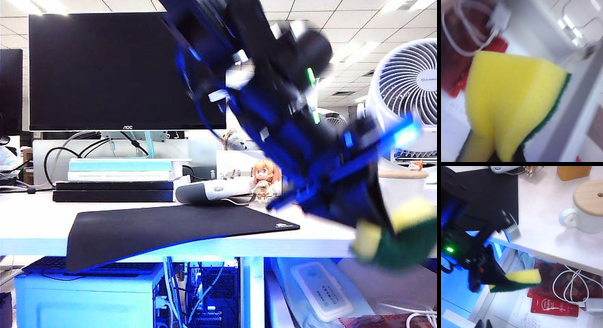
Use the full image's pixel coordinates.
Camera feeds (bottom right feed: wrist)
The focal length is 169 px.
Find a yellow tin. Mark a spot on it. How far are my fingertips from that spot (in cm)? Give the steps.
Where the fingertips would meet: pixel (483, 320), depth ≈ 9.6 cm
Yellow tin: pixel (572, 171), depth ≈ 47.7 cm
Ahead = object depth − fingertip depth = 47.7 − 9.6 = 38.1 cm
Right of the fingertips ≈ 21.3 cm
Down from the fingertips ≈ -27.0 cm
Distance = √(ahead² + right² + down²) = √(38.1² + 21.3² + (-27.0)²) = 51.3 cm
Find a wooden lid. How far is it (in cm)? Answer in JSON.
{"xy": [595, 207], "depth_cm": 33.3}
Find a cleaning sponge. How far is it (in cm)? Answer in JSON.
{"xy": [522, 277], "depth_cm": 31.6}
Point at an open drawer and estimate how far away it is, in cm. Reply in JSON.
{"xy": [486, 305], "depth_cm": 48.8}
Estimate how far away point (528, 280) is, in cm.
30.9
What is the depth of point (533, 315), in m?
0.482
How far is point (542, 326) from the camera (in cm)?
46.4
